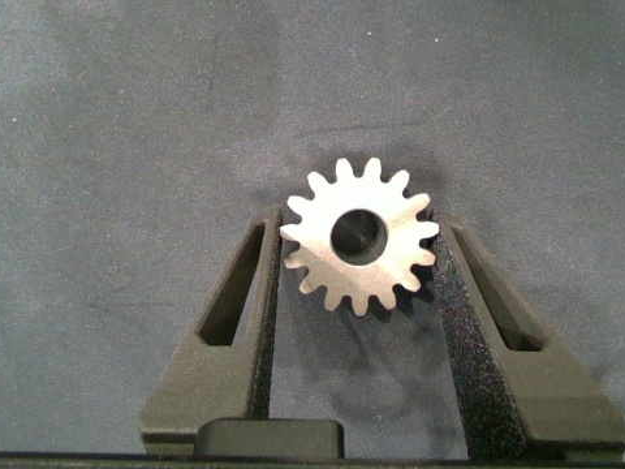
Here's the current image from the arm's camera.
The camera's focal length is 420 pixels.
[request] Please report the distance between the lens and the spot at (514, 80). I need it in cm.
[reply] 13.1 centimetres
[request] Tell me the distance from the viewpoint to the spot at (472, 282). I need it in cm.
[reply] 9.2 centimetres
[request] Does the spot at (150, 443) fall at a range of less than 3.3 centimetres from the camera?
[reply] no
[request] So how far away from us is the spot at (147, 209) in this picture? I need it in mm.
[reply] 137 millimetres
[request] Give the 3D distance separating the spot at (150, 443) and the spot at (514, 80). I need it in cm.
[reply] 13.7 centimetres
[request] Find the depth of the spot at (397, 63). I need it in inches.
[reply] 5.1 inches
